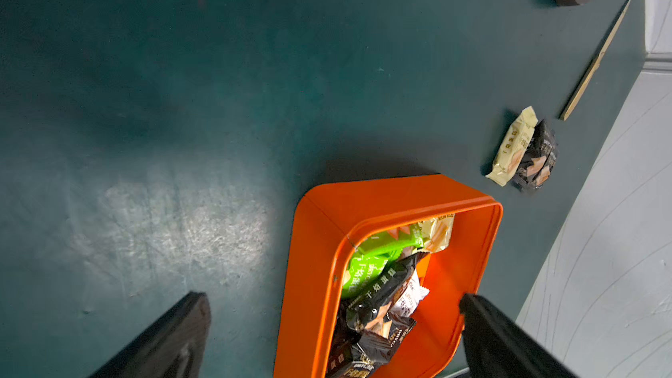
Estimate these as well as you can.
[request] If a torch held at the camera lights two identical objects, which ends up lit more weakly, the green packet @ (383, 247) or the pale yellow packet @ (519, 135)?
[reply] the pale yellow packet
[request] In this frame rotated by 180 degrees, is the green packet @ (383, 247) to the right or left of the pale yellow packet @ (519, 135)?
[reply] right
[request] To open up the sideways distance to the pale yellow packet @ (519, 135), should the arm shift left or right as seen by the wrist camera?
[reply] left
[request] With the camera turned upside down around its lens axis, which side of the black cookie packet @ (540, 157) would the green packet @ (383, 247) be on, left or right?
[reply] right
